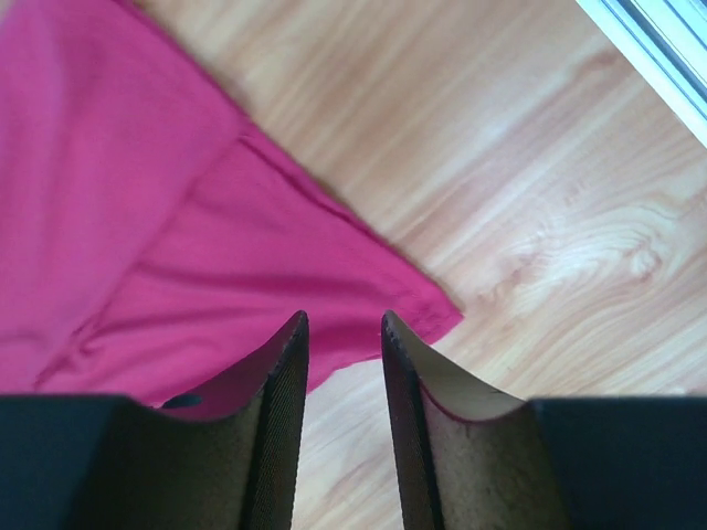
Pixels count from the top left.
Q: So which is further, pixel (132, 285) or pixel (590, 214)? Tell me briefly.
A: Looks like pixel (132, 285).
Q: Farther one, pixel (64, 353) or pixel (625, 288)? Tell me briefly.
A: pixel (64, 353)
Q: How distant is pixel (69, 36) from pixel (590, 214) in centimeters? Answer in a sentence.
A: That's roughly 28.3 centimetres.
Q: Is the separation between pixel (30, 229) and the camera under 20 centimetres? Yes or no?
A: No.
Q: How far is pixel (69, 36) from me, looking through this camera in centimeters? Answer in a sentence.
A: It's about 22.2 centimetres away.
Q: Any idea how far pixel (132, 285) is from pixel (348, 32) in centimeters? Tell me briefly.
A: approx 19.3 centimetres
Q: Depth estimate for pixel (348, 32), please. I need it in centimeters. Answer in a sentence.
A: Pixel (348, 32) sits about 20.3 centimetres away.
